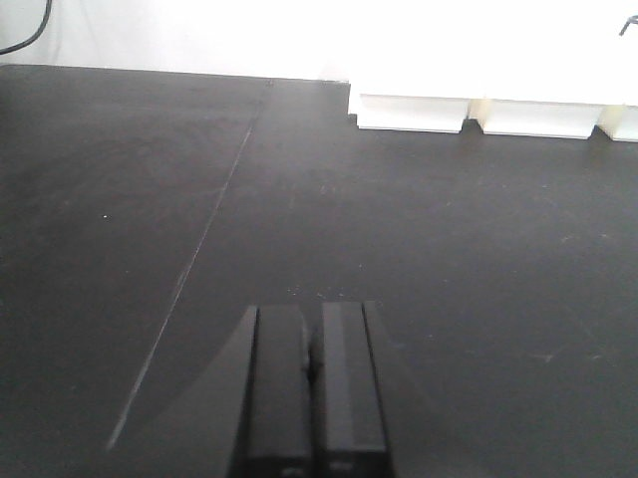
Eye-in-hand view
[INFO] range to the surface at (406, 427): 7.2cm.
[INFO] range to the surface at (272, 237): 41.1cm.
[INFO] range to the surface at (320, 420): 7.8cm.
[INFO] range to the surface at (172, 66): 80.9cm.
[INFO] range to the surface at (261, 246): 40.0cm.
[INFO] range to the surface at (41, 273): 36.4cm.
